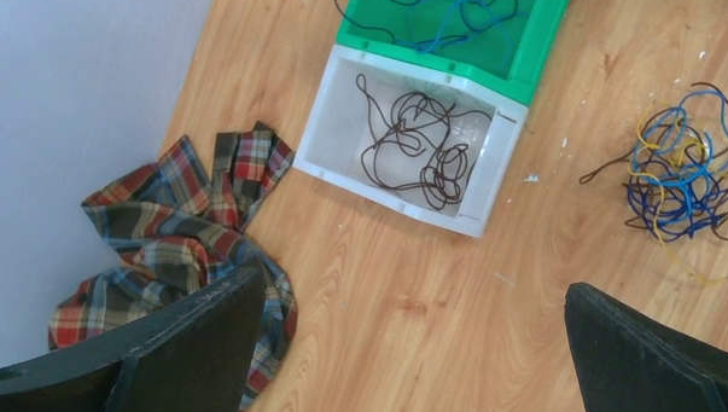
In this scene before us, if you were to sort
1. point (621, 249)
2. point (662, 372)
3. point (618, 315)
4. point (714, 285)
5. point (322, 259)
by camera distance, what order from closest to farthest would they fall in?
point (662, 372)
point (618, 315)
point (714, 285)
point (621, 249)
point (322, 259)

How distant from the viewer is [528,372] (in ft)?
1.45

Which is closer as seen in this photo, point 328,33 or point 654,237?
point 654,237

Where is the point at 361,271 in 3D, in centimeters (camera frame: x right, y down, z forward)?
(-0.1, 6.8, 54.2)

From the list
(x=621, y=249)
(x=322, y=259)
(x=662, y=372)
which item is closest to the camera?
(x=662, y=372)

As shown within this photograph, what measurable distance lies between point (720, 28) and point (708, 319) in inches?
9.08

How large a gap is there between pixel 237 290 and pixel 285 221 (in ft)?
1.54

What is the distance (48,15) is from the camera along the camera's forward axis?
0.56 metres

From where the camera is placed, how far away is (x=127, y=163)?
69.4 cm

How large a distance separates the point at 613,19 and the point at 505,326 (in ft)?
0.93

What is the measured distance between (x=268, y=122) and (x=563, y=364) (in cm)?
41.5

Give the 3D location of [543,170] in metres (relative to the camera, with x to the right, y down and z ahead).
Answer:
(0.161, -0.031, 0.453)

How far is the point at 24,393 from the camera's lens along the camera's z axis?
0.209ft

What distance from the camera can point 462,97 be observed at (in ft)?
1.48

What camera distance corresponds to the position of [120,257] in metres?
0.71

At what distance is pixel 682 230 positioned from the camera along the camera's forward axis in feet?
1.28

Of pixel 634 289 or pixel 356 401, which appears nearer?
pixel 634 289

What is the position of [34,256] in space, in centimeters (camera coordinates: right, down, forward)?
(-38.5, 6.0, 64.7)

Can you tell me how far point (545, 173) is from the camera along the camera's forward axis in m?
0.45

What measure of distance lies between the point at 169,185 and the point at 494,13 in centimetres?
44.4

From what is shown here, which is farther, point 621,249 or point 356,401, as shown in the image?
point 356,401

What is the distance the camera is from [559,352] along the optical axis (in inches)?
16.94

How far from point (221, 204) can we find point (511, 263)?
34.8cm
